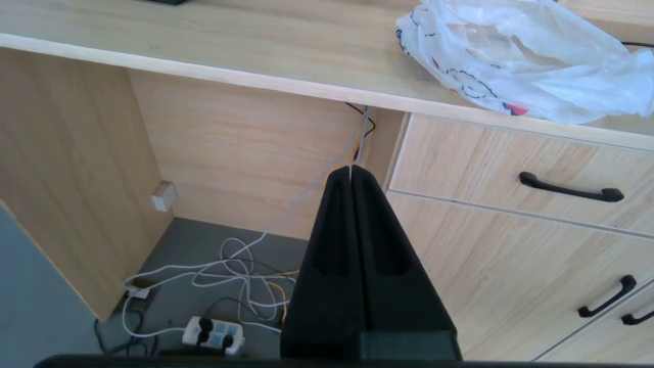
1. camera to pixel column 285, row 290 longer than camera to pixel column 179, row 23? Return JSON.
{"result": true}
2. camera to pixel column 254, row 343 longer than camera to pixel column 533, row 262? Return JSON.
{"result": true}
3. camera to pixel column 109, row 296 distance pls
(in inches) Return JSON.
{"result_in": 42.5}
